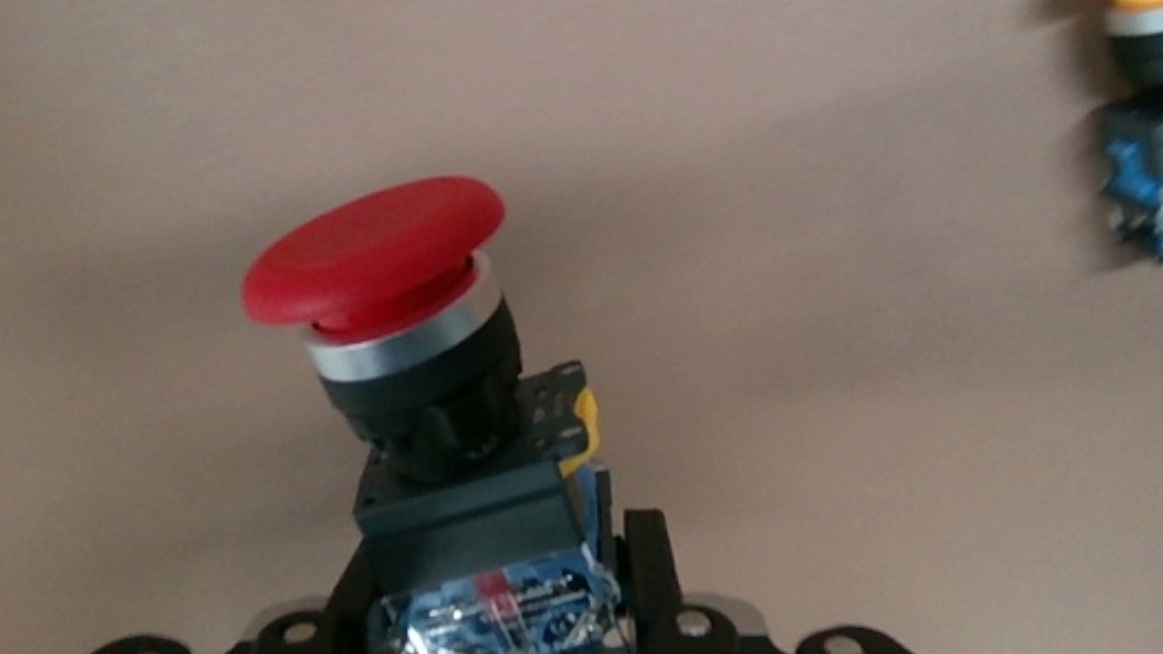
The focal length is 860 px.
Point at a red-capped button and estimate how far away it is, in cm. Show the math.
Pixel: (375, 265)
Edge pixels: (248, 307), (498, 224)
Span in the image = √((498 - 248)² + (307 - 224)²) = 263 px
Actual span ≈ 3.7 cm
Depth = focal length × actual span / span in the image = 860 × 3.7 / 263 = 12.1 cm
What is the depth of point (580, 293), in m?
0.241
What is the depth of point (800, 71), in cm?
22.0
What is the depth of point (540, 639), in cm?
13.0
